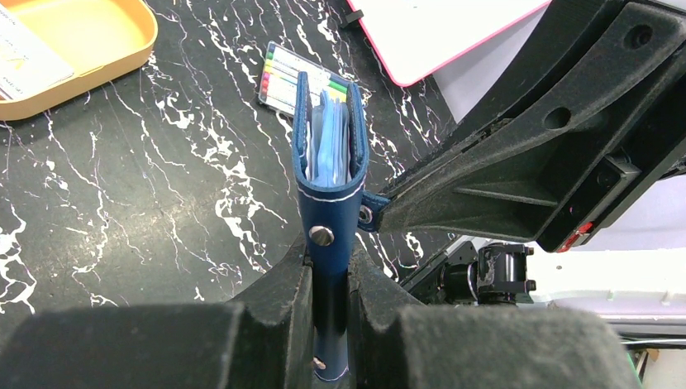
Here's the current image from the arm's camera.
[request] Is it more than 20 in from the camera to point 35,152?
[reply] No.
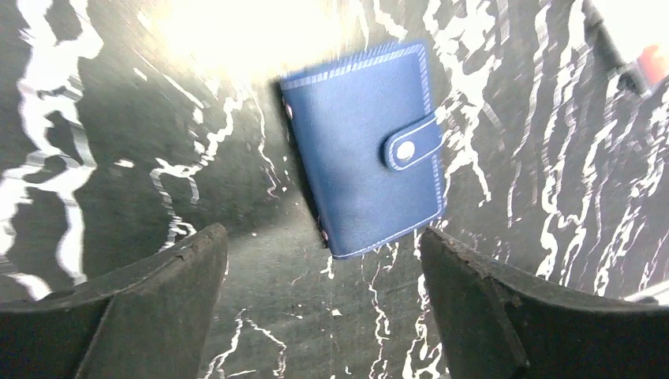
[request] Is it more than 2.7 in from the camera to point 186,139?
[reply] Yes.
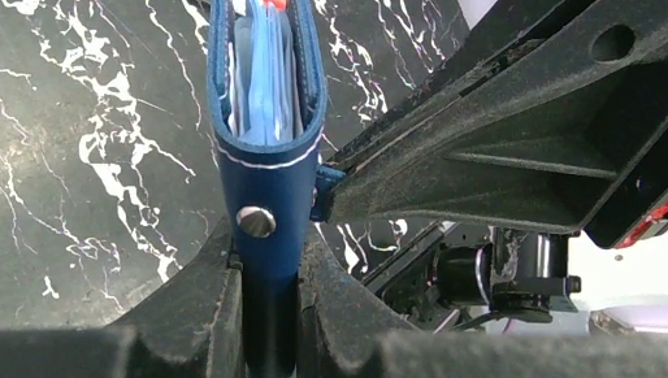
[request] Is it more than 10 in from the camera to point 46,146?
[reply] Yes.
